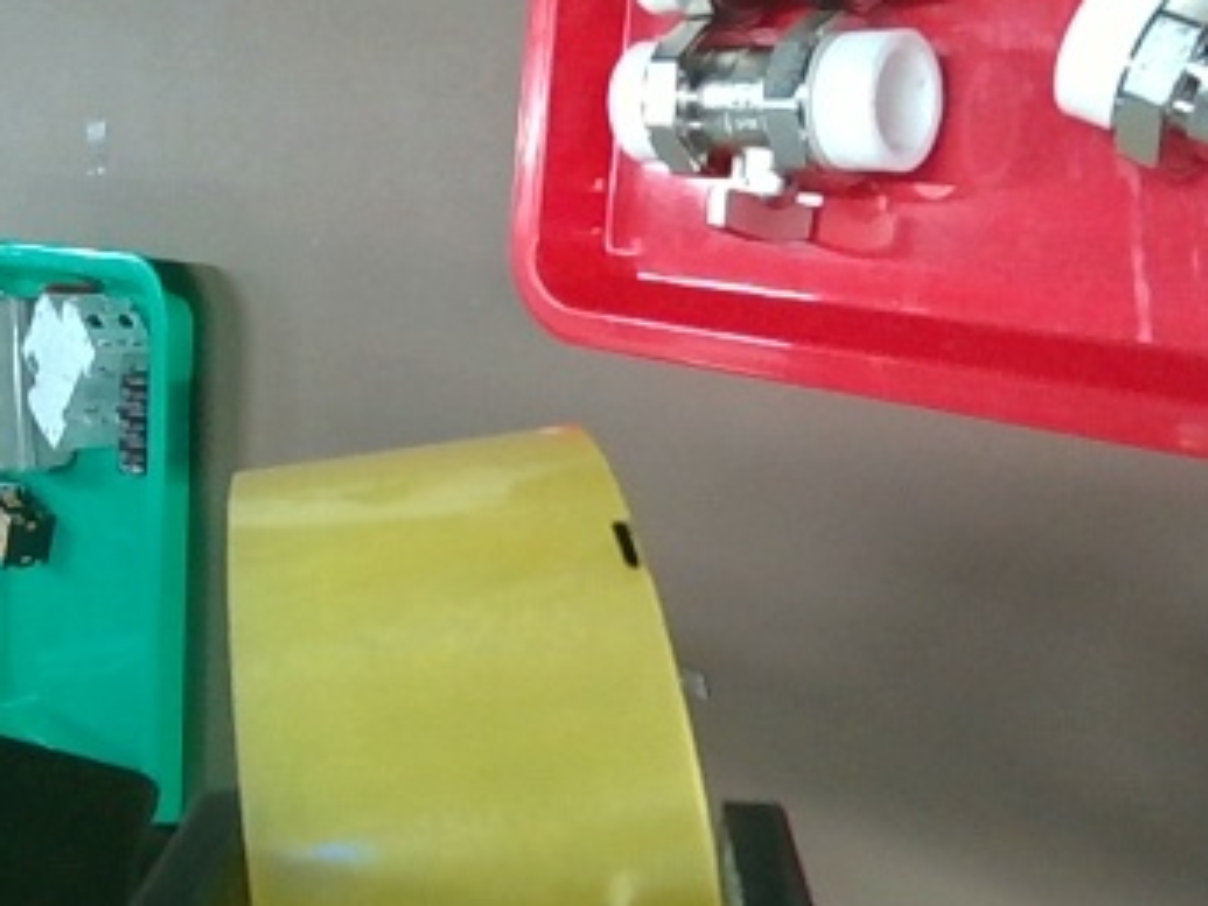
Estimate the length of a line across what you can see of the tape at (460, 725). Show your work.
True span: about 4.7 cm
Opposite edges: (248, 871), (709, 805)
Span in the image = sqrt((709 - 248)^2 + (871 - 805)^2) = 466 px
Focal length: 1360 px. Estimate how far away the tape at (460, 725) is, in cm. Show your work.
Distance = focal length * true span / span in the image = 1360 * 4.7 / 466 = 13.7 cm
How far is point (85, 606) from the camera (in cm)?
78.1
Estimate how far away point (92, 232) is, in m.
0.764
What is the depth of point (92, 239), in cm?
76.4
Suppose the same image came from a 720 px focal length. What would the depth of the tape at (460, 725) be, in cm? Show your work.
Distance = focal length * true span / span in the image = 720 * 4.7 / 466 = 7.3 cm
